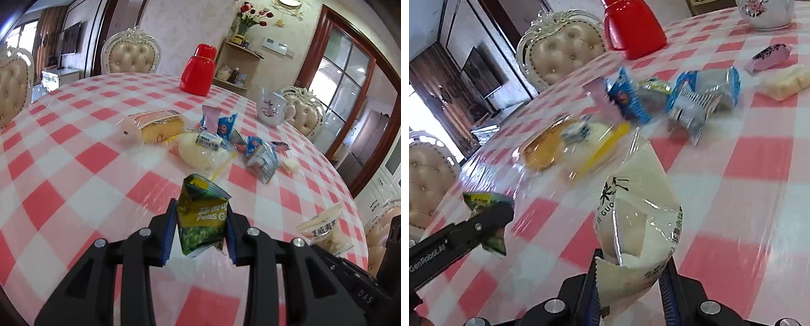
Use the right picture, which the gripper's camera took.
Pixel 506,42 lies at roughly 96.5 in from the camera.
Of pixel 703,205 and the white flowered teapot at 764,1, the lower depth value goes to pixel 703,205.
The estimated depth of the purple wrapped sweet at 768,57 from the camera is 11.7 in.
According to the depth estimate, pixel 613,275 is 3.6 in from the camera.
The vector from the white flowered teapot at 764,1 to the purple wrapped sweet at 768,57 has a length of 8.7 in.
